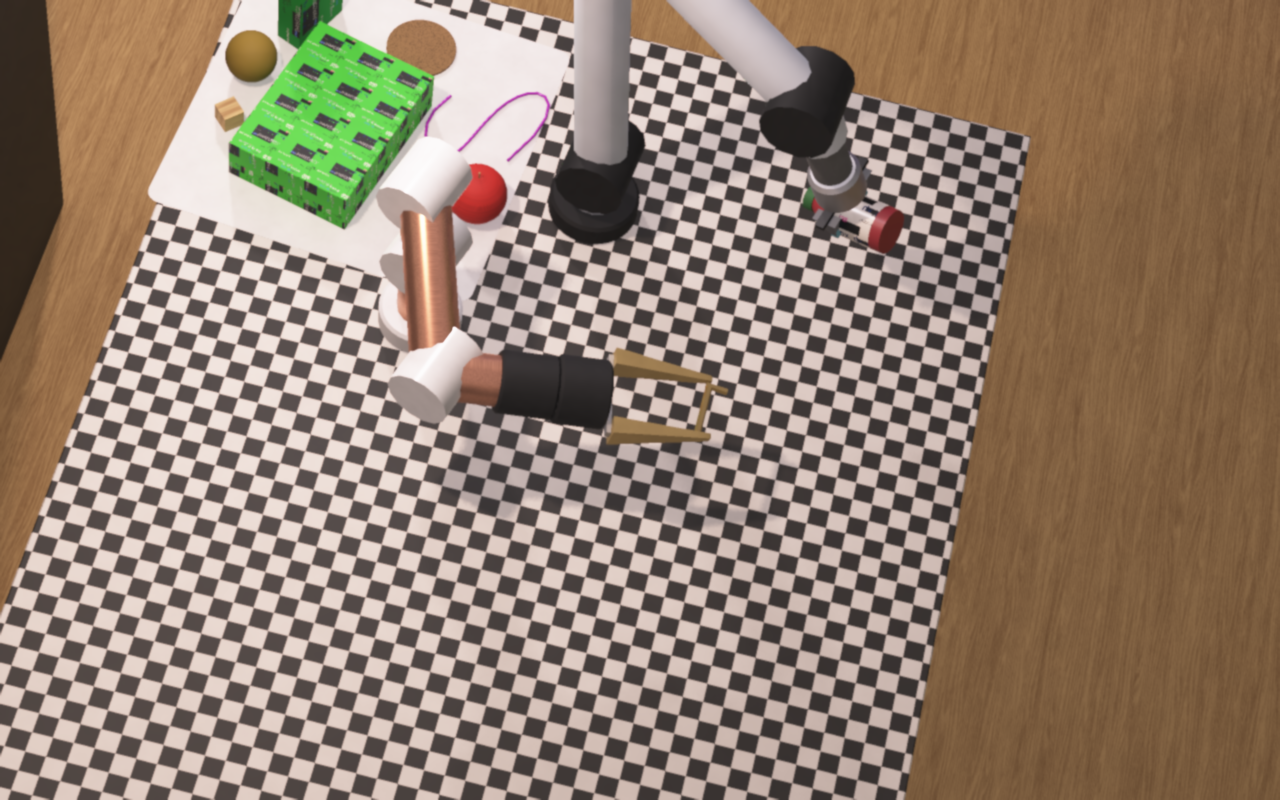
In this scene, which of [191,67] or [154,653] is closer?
[154,653]

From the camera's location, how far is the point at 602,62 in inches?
138.29

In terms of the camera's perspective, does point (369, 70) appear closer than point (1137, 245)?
Yes

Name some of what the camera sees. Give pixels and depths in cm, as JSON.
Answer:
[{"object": "hex key", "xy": [705, 402], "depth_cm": 349.7}, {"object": "box", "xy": [331, 125], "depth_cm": 375.5}]

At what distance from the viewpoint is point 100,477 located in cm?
353.8

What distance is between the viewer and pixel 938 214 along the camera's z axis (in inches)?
152.42

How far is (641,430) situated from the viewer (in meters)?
3.45

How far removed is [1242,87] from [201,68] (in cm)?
171.2

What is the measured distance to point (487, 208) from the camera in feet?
12.25

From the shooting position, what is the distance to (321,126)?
3.75 m

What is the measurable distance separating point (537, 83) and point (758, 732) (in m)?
0.94

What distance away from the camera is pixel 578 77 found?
3.56 meters

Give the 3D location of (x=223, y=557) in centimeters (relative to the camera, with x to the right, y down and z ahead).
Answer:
(-48.4, 18.3, 350.3)

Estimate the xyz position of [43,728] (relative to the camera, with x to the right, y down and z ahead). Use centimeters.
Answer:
(-66.7, 36.7, 336.8)

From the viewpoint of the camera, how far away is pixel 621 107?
359.9 centimetres

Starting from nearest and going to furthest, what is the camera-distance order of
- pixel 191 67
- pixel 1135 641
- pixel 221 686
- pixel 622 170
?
pixel 221 686 → pixel 622 170 → pixel 1135 641 → pixel 191 67

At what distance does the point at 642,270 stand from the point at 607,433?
0.38 metres

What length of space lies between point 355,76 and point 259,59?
12.4 centimetres
